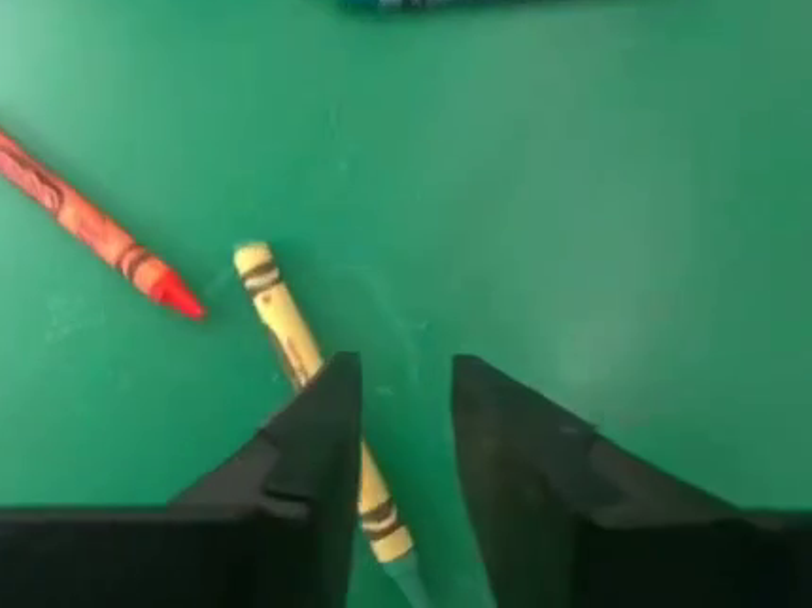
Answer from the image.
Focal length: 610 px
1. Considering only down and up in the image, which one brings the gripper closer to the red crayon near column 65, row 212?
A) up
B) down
A
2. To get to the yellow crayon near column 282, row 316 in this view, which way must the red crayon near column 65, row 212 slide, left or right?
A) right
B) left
A
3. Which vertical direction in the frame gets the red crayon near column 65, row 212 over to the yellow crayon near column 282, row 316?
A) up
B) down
B
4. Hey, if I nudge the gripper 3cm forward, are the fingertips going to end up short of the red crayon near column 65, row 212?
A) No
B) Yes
B
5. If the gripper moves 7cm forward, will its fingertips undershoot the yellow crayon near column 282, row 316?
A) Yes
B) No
B
